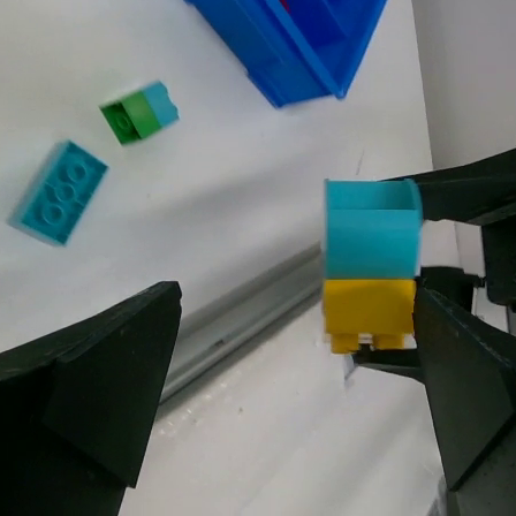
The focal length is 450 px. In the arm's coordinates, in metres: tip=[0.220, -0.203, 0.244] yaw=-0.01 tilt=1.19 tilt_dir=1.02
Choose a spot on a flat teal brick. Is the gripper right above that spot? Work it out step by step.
Flat teal brick: at (60, 191)
Spot straight below the gripper: (23, 275)
Gap right in the image ≈ 0.013 m
Gap up in the image ≈ 0.055 m
Image right, in the arm's axes = (cos(yaw), sin(yaw)) = (cos(-0.01), sin(-0.01)) = (1.000, -0.010)
Image up, in the arm's axes = (-sin(yaw), cos(yaw)) = (0.010, 1.000)
Move = gap right · image right + gap up · image up = 0.013 · (1.000, -0.010) + 0.055 · (0.010, 1.000) = (0.014, 0.055) m
Goal = tip + move = (0.220, -0.203) + (0.014, 0.055) = (0.234, -0.148) m
Distance to move = √(0.014² + 0.055²) = 0.057 m
Lined up (within 0.02 m)? 0.057 ≥ 0.02, so no
